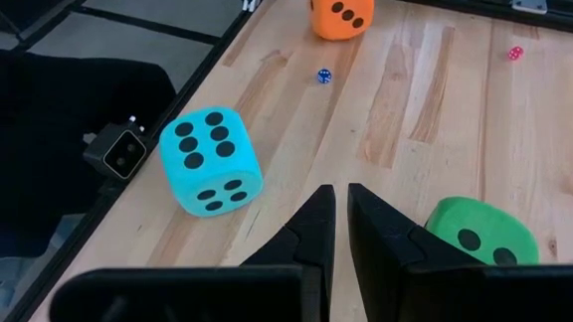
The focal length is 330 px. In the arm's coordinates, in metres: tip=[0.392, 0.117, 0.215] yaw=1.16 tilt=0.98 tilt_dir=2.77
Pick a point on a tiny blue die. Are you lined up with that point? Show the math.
Tiny blue die: pixel (323, 76)
Where the gripper would land if lowered straight down: (341, 312)
Offset right in the picture ~ -0.012 m
Offset up in the picture ~ 0.285 m
Picture right, in the arm's axes = (cos(yaw), sin(yaw)) = (cos(1.16), sin(1.16)) = (0.399, 0.917)
Picture up, in the arm's axes = (-sin(yaw), cos(yaw)) = (-0.917, 0.399)
Move = offset right * picture right + offset up * picture up = -0.012 * (0.399, 0.917) + 0.285 * (-0.917, 0.399) = (-0.266, 0.103) m
New position = tip + move = (0.392, 0.117) + (-0.266, 0.103) = (0.126, 0.220) m
Distance to move = sqrt((-0.266)**2 + 0.103**2) = 0.285 m
Lined up (within 0.02 m)? 0.285 >= 0.02, so no
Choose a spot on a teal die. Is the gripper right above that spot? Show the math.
Teal die: pixel (209, 157)
Where the gripper would land if lowered straight down: (341, 312)
Offset right in the picture ~ -0.112 m
Offset up in the picture ~ 0.110 m
Picture right, in the arm's axes = (cos(yaw), sin(yaw)) = (cos(1.16), sin(1.16)) = (0.399, 0.917)
Picture up, in the arm's axes = (-sin(yaw), cos(yaw)) = (-0.917, 0.399)
Move = offset right * picture right + offset up * picture up = -0.112 * (0.399, 0.917) + 0.110 * (-0.917, 0.399) = (-0.146, -0.059) m
New position = tip + move = (0.392, 0.117) + (-0.146, -0.059) = (0.246, 0.058) m
Distance to move = sqrt((-0.146)**2 + (-0.059)**2) = 0.157 m
Lined up (within 0.02 m)? 0.157 >= 0.02, so no
